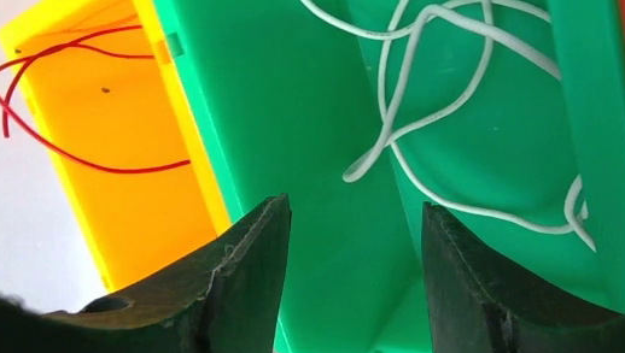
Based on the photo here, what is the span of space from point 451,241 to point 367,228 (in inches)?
3.80

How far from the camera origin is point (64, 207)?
411mm

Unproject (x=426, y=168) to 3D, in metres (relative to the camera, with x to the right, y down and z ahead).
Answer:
(0.046, -0.003, 0.206)

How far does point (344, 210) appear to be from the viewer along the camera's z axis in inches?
7.63

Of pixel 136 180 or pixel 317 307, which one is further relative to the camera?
pixel 136 180

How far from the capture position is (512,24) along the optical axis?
0.16 meters

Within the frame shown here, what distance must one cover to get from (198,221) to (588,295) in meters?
0.20

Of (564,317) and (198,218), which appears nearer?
(564,317)

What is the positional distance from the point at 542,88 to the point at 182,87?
0.373 ft

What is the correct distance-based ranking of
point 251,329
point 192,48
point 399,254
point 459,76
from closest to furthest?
point 251,329 < point 192,48 < point 459,76 < point 399,254

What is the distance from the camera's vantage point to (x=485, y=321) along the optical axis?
0.228ft

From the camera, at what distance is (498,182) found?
0.19 meters

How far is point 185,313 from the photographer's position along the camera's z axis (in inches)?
2.82

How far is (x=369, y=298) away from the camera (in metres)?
0.20

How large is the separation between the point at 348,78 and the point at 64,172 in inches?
5.69

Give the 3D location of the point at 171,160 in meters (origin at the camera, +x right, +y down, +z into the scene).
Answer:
(-0.074, -0.009, 0.286)

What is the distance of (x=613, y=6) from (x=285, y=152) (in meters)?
0.11

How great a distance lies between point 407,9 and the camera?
7.22 inches

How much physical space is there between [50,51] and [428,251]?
0.20 meters

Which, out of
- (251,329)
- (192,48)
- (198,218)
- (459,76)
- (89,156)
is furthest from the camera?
(198,218)

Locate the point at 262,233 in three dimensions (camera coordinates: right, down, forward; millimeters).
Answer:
(-11, 12, 117)

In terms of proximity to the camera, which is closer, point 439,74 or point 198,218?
point 439,74

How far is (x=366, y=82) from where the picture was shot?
0.676 ft
